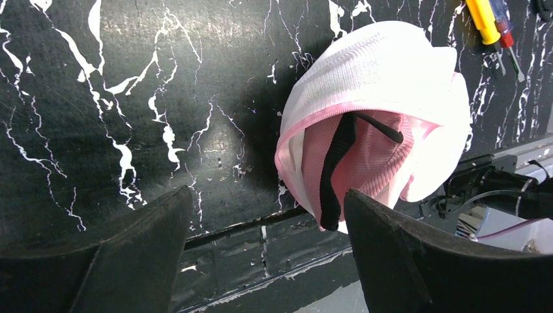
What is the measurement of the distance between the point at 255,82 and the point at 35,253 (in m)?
0.200

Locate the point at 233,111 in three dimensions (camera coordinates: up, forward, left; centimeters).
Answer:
(3.9, 23.4, 3.2)

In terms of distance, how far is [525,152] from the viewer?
1.702ft

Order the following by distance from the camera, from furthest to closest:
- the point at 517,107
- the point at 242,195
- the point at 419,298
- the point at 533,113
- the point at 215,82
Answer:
the point at 533,113 > the point at 517,107 > the point at 242,195 > the point at 215,82 > the point at 419,298

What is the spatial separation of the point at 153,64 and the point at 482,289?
0.696 feet

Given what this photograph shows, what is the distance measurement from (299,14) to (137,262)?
23.0 centimetres

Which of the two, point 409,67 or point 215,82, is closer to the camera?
point 409,67

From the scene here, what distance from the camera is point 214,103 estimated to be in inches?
8.89

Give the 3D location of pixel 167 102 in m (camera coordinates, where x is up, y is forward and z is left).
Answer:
(0.042, 0.209, 0.077)

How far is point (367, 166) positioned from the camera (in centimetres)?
17.9

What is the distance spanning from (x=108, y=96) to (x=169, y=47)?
0.177 feet

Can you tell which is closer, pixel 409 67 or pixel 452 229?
pixel 409 67

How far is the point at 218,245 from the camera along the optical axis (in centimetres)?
26.0

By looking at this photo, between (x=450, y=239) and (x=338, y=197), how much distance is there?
0.120 metres

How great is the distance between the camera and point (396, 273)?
0.290 feet

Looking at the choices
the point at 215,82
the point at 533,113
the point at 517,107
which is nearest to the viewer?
the point at 215,82

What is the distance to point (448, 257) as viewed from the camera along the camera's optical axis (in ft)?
0.207

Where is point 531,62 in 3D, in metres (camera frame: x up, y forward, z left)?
(0.157, 0.455, -0.425)

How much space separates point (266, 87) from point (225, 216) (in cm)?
12.0

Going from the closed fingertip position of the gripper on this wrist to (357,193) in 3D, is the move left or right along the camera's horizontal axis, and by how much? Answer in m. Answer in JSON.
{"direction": "right", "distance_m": 0.043}

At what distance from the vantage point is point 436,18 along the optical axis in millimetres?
325

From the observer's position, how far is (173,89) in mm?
209

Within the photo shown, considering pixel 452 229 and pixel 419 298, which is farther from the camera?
pixel 452 229

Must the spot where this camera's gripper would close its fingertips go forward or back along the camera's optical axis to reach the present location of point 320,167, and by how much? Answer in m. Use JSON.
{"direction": "forward", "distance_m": 0.048}

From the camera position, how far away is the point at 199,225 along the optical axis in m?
0.243

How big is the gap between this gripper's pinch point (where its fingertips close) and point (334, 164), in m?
0.053

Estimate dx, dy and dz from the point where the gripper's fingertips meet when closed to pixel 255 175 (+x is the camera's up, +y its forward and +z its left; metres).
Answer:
(0.003, 0.109, 0.012)
